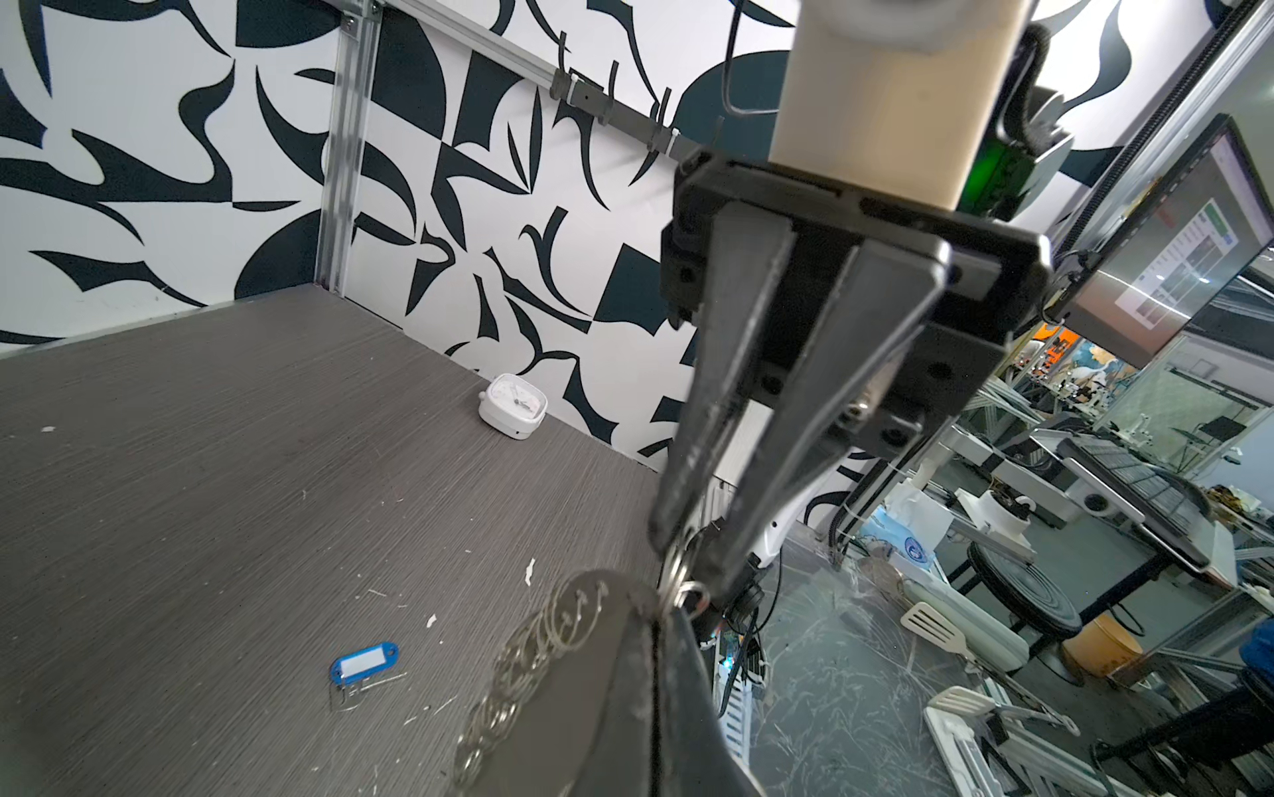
Determine whether the white square clock is narrower than 200 mm. yes
Please give distance of the white square clock at pixel (x=513, y=407) from the blue key at pixel (x=363, y=665). In mm, please. 361 mm
Depth-wise, which is further back, the blue key or the white square clock? the white square clock
